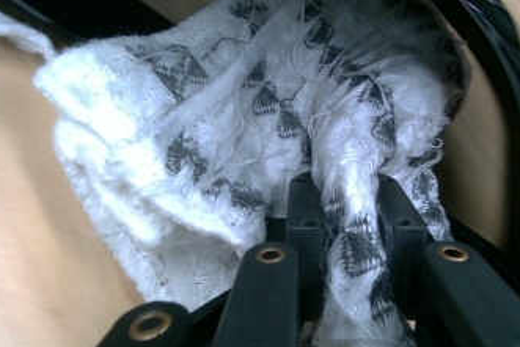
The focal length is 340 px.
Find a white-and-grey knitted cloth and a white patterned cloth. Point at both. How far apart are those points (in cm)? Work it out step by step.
White-and-grey knitted cloth: at (217, 145), depth ≈ 9.4 cm
White patterned cloth: at (239, 145), depth ≈ 9.7 cm
Offset across the image ≈ 0.5 cm
Depth offset = 9.7 - 9.4 = 0.3 cm
Straight-line distance = √(offset across the image² + depth offset²) = √(0.5² + 0.3²) = 0.6 cm
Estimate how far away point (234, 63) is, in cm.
10.7
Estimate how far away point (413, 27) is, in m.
0.115
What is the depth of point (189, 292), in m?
0.079
